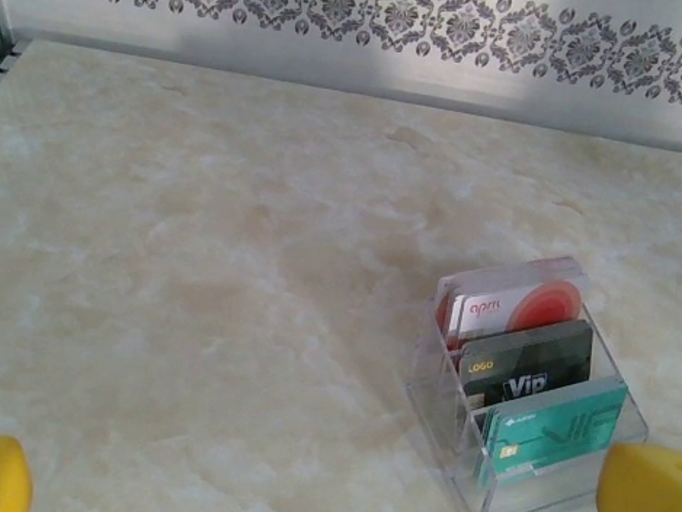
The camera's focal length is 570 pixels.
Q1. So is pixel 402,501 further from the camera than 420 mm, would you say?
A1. no

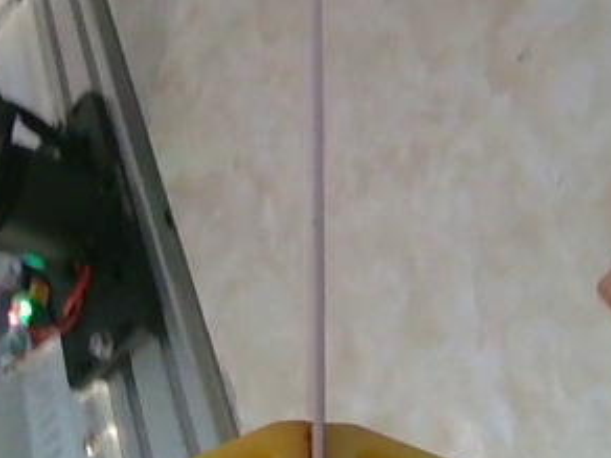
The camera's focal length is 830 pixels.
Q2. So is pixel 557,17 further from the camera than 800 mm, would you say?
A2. no

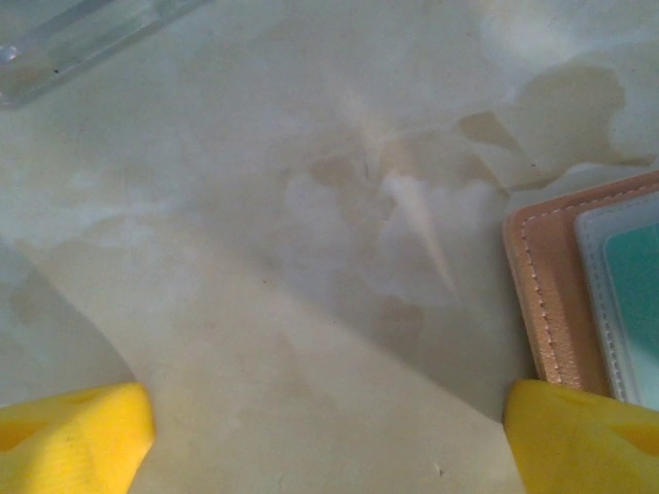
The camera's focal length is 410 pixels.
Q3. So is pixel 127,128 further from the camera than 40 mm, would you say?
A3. yes

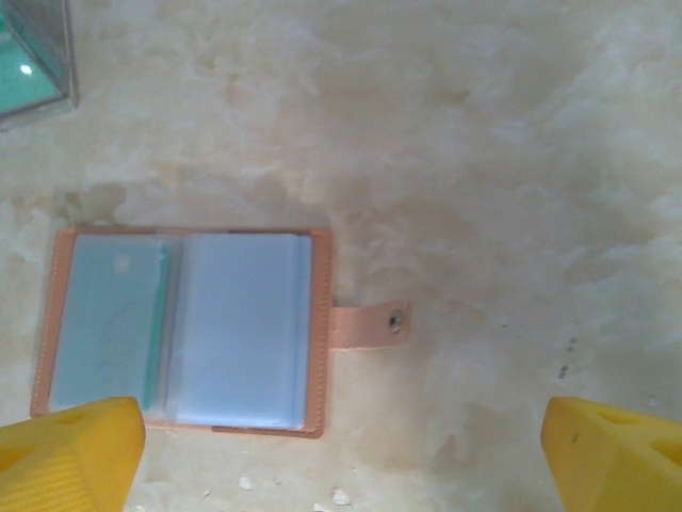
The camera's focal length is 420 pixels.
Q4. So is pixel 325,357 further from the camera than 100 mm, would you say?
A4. yes

